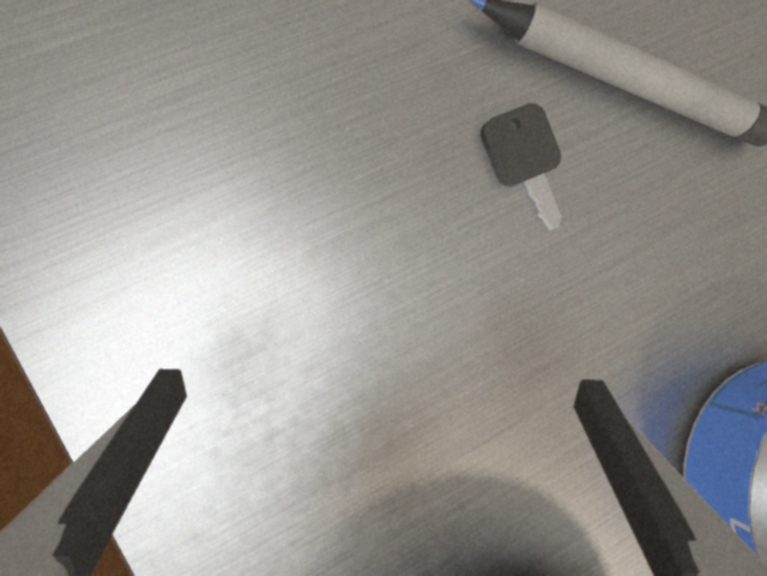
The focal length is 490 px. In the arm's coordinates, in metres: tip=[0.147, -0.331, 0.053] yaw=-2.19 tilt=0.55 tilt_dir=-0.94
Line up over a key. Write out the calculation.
Key: pixel (525, 155)
Where the gripper would land: (345, 352)
Offset right in the image ≈ 0.061 m
Offset up in the image ≈ 0.070 m
Image right, in the arm's axes = (cos(yaw), sin(yaw)) = (cos(-2.19), sin(-2.19)) = (-0.580, -0.814)
Image up, in the arm's axes = (-sin(yaw), cos(yaw)) = (0.814, -0.580)
Move = offset right * image right + offset up * image up = 0.061 * (-0.580, -0.814) + 0.070 * (0.814, -0.580) = (0.022, -0.090) m
New position = tip + move = (0.147, -0.331) + (0.022, -0.090) = (0.169, -0.421) m
Distance to move = sqrt(0.022^2 + (-0.090)^2) = 0.093 m
Lined up before moving (within 0.02 m)? 0.093 >= 0.02, so no
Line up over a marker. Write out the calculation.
Marker: pixel (629, 69)
Where the gripper would land: (345, 352)
Offset right in the image ≈ 0.095 m
Offset up in the image ≈ 0.101 m
Image right, in the arm's axes = (cos(yaw), sin(yaw)) = (cos(-2.19), sin(-2.19)) = (-0.580, -0.814)
Image up, in the arm's axes = (-sin(yaw), cos(yaw)) = (0.814, -0.580)
Move = offset right * image right + offset up * image up = 0.095 * (-0.580, -0.814) + 0.101 * (0.814, -0.580) = (0.027, -0.136) m
New position = tip + move = (0.147, -0.331) + (0.027, -0.136) = (0.174, -0.467) m
Distance to move = sqrt(0.027^2 + (-0.136)^2) = 0.139 m
Lined up before moving (within 0.02 m)? 0.139 >= 0.02, so no
